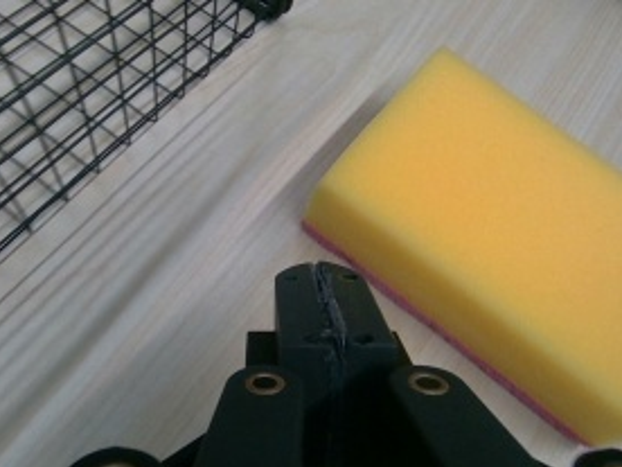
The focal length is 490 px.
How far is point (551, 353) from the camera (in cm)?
12.6
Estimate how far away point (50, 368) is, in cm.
13.2
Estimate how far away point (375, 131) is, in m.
0.142
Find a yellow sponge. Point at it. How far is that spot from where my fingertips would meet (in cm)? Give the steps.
Where the fingertips would meet: pixel (314, 303), depth ≈ 11.4 cm
Yellow sponge: pixel (505, 233), depth ≈ 13.5 cm
Forward = object depth − fingertip depth = 13.5 − 11.4 = 2.1 cm
Right of the fingertips ≈ 5.5 cm
Down from the fingertips ≈ -1.8 cm
Straight-line distance = √(forward² + right² + down²) = √(2.1² + 5.5² + (-1.8)²) = 6.2 cm
